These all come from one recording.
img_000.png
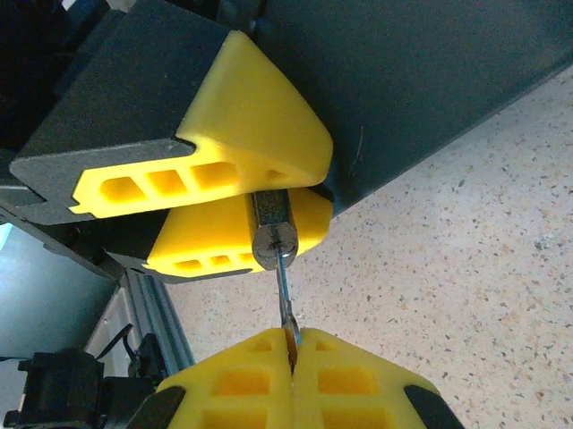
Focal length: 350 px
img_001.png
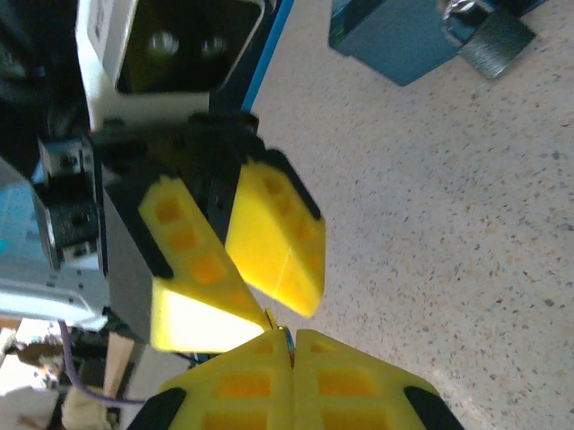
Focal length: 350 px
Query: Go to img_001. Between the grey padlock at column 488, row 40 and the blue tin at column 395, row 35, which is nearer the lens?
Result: the grey padlock
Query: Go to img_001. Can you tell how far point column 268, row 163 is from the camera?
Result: 0.149 m
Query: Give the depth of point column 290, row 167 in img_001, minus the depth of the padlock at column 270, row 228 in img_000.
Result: 0.064 m
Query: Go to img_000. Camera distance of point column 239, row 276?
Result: 0.395 m
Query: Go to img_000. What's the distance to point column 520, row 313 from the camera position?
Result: 0.191 m
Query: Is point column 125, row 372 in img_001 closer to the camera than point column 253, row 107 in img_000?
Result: no
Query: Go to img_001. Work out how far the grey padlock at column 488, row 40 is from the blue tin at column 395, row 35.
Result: 0.060 m
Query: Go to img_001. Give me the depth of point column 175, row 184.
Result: 0.121 m
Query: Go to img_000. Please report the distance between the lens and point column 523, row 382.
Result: 0.180 m
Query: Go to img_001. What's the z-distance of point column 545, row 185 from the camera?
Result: 0.178 m
